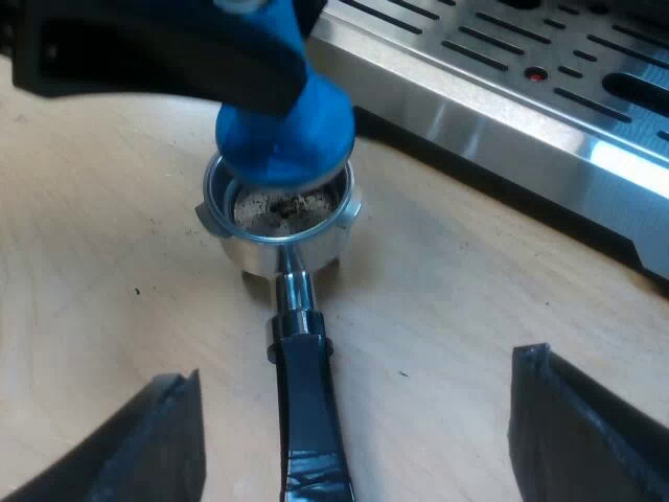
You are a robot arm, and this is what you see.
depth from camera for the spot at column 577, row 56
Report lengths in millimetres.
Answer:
Close to 309 millimetres.
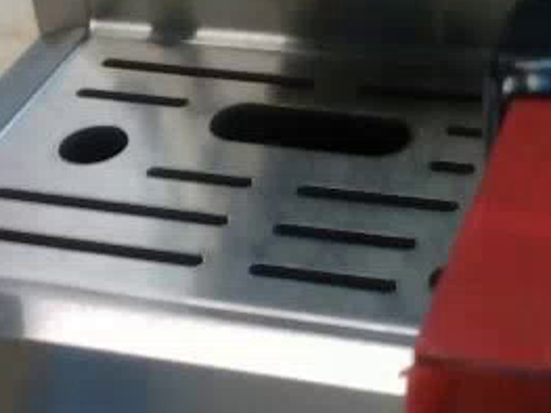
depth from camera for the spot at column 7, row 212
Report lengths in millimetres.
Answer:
Close to 338 millimetres.
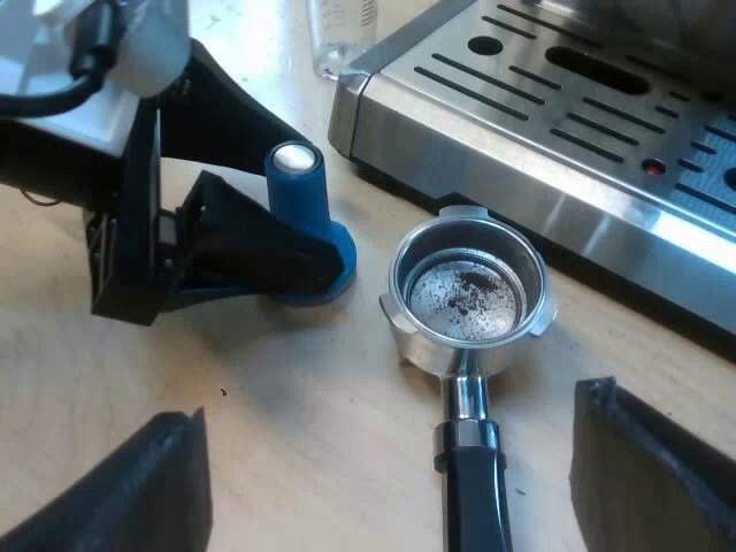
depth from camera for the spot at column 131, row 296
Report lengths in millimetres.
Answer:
Close to 229 millimetres.
